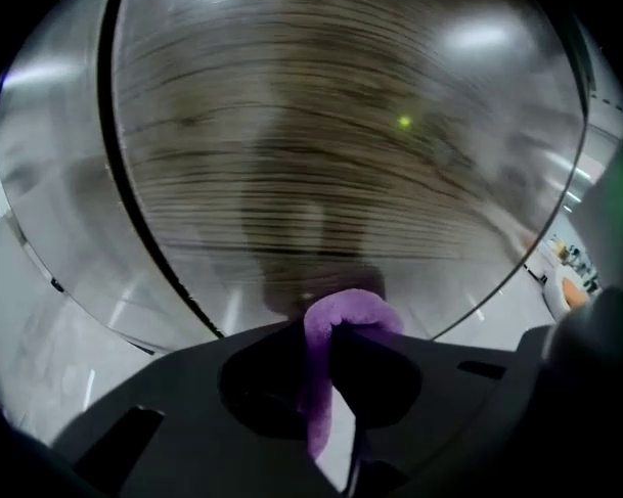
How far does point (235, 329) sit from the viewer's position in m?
0.125

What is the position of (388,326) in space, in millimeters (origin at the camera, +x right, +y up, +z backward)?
(49, -50, -88)

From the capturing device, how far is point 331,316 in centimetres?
8.5

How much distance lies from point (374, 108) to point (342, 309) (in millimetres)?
95

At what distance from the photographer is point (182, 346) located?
16.8 cm

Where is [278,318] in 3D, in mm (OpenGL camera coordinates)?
(-25, -54, -113)

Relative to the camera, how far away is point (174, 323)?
0.119m

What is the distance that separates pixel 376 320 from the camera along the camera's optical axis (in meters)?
0.086

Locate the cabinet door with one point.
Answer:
[317, 139]

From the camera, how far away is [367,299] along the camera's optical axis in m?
0.089

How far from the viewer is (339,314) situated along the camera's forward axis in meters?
0.085

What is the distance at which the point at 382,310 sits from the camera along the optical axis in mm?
87
